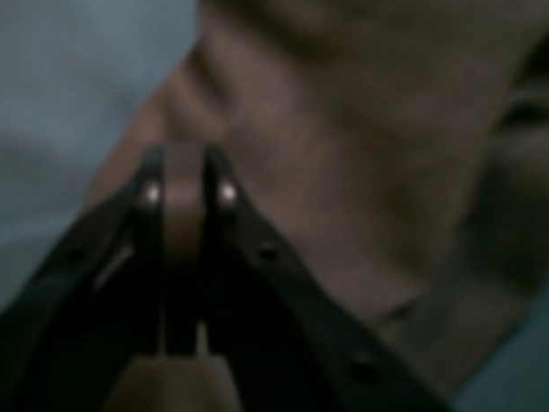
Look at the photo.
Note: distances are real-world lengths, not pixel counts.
The segment joining the spot at 464,211 and the spot at 160,382 has a length of 13.1 cm.
The camera's distance to the spot at 22,333 comes out to 6.1 cm.
The estimated distance from the spot at 158,28 to the spot at 12,104 is 7.5 cm.
